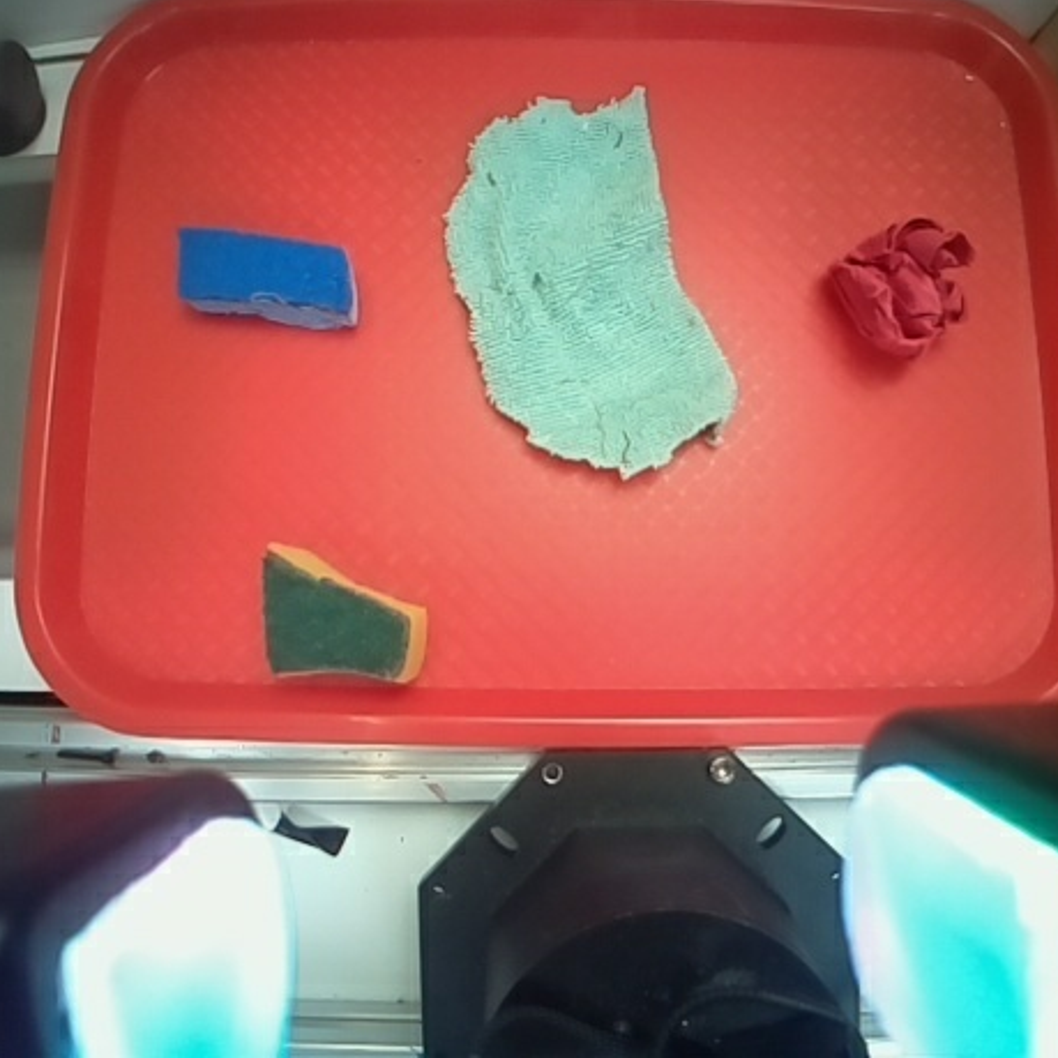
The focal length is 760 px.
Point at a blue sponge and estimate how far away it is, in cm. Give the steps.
Position in the image: (266, 277)
Endpoints: (263, 320), (275, 235)
Span in pixels = √((275 - 263)² + (320 - 235)²) = 86 px
Real span ≈ 3.1 cm
Distance = focal length × real span / span in pixels = 760 × 3.1 / 86 = 27.4 cm
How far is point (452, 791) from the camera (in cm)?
27.8
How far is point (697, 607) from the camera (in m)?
0.282
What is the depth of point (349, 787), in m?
0.277
